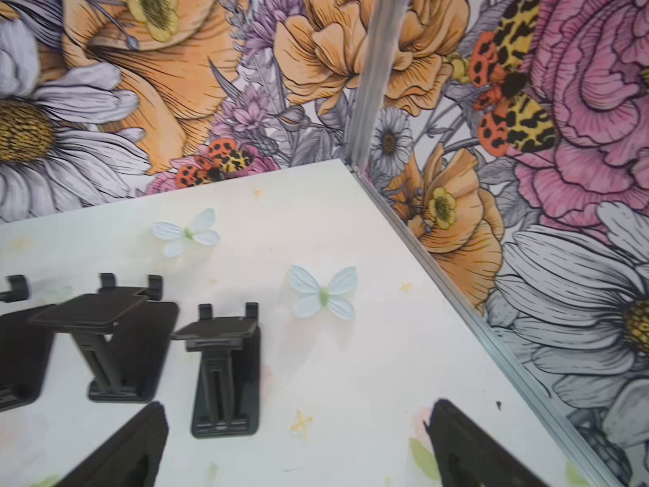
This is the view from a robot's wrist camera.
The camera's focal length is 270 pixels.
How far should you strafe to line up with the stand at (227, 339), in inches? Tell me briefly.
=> From here, 2.5 in to the left.
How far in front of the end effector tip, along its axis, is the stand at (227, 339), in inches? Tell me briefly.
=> 4.7 in ahead.
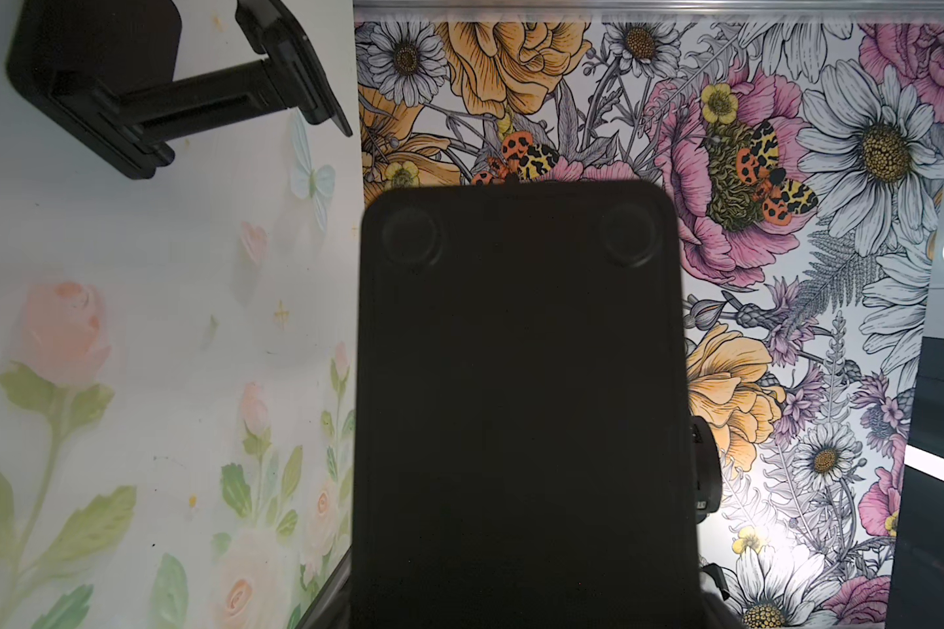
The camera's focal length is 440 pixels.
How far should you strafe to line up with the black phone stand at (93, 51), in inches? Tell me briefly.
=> From here, 8.8 in to the left.
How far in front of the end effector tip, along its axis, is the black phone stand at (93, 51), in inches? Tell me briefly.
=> 8.1 in ahead.
